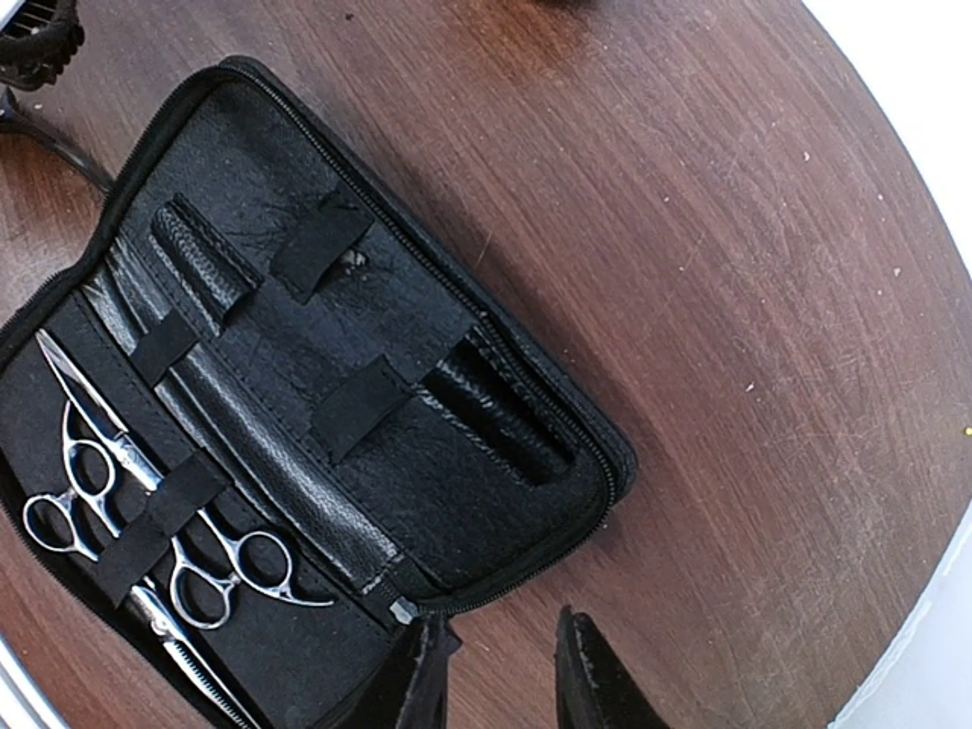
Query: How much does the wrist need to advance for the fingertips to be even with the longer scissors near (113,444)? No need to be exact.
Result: approx. 7 cm
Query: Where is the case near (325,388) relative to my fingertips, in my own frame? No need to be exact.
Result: 6 cm left, 1 cm up, 9 cm forward
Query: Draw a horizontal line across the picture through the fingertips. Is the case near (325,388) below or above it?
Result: above
